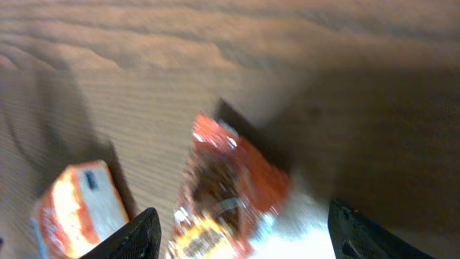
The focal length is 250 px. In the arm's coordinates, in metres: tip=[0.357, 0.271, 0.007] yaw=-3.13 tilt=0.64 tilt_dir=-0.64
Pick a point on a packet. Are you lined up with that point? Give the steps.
Packet: pixel (231, 198)
Where the gripper would land if lowered vertically: (248, 220)
Error right in the image ~ -0.008 m
Error up in the image ~ 0.008 m
Image right, in the arm's axes = (cos(yaw), sin(yaw)) = (cos(-3.13), sin(-3.13)) = (-1.000, -0.012)
Image up, in the arm's axes = (-sin(yaw), cos(yaw)) = (0.012, -1.000)
Move = error right * image right + error up * image up = -0.008 * (-1.000, -0.012) + 0.008 * (0.012, -1.000) = (0.008, -0.008) m
New position = tip + move = (0.357, 0.271) + (0.008, -0.008) = (0.365, 0.263) m
Distance to move = sqrt(0.008**2 + (-0.008)**2) = 0.011 m
Lined up (within 0.02 m)? 0.011 < 0.02, so yes
